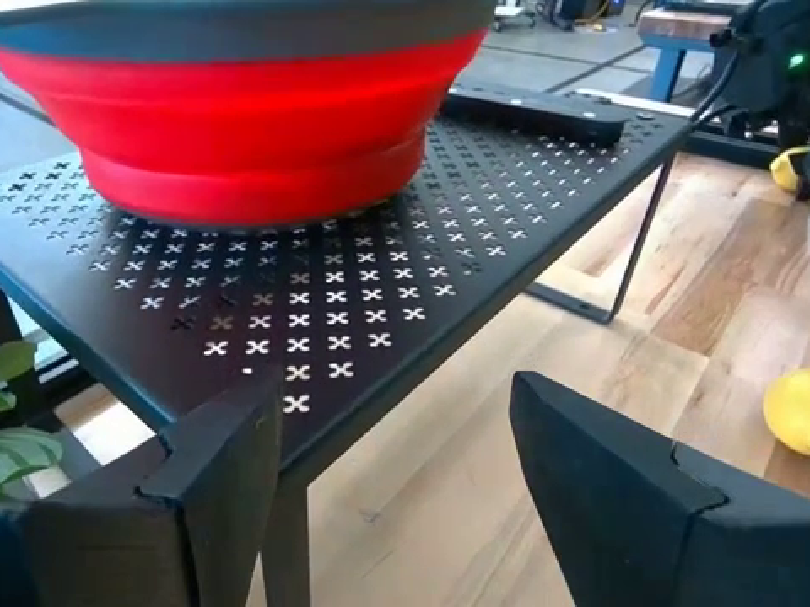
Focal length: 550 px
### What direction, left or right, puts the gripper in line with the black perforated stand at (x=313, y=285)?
That's left.

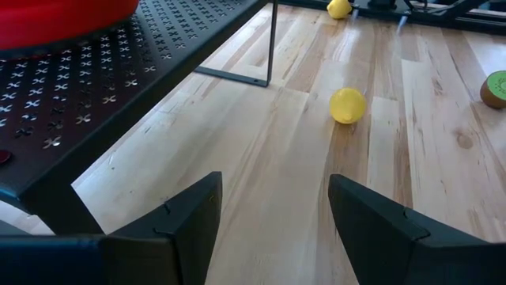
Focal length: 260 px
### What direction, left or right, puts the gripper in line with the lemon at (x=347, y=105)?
That's right.

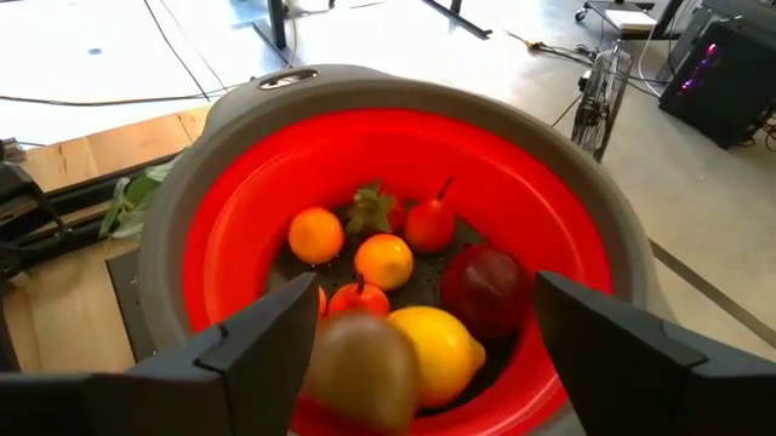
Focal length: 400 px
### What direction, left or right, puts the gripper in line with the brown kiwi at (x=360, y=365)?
That's left.

